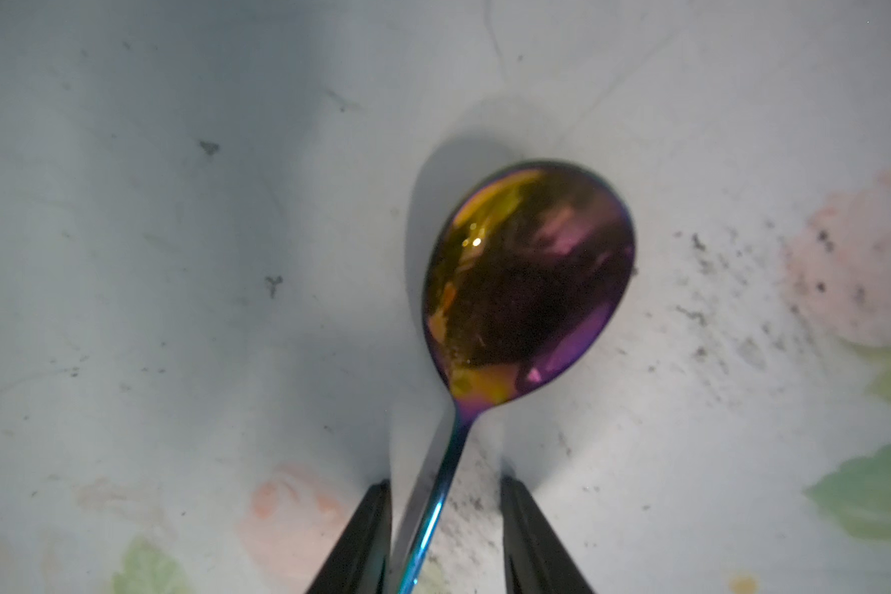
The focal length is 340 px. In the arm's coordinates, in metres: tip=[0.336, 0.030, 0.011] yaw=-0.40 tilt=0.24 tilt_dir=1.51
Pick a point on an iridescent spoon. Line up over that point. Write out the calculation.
Iridescent spoon: at (500, 323)
Where the gripper would land: (436, 493)
Gap right in the image ≈ 0.013 m
Gap up in the image ≈ 0.051 m
Image right, in the arm's axes = (cos(yaw), sin(yaw)) = (cos(-0.40), sin(-0.40)) = (0.921, -0.389)
Image up, in the arm's axes = (-sin(yaw), cos(yaw)) = (0.389, 0.921)
Move = gap right · image right + gap up · image up = 0.013 · (0.921, -0.389) + 0.051 · (0.389, 0.921) = (0.032, 0.042) m
New position = tip + move = (0.336, 0.030) + (0.032, 0.042) = (0.368, 0.072) m
Distance to move = √(0.032² + 0.042²) = 0.053 m
Already lined up (within 0.02 m)? 0.053 ≥ 0.02, so no
